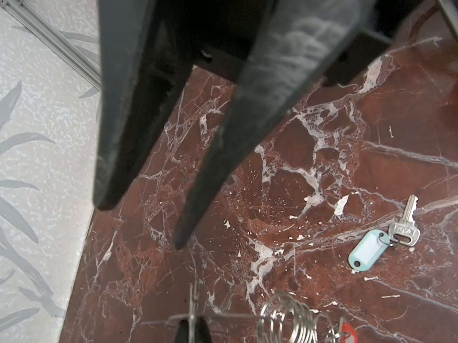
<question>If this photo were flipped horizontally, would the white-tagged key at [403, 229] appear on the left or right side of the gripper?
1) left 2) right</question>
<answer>1</answer>
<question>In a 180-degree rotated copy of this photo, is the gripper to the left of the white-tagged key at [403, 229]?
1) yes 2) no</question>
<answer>2</answer>
